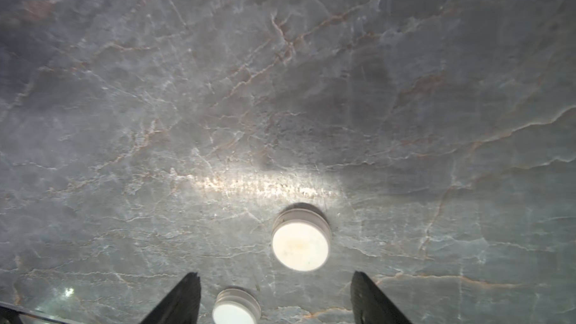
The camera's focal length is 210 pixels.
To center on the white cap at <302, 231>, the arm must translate right.
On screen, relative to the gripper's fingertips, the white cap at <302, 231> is higher.
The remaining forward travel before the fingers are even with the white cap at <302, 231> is 4.0 centimetres.
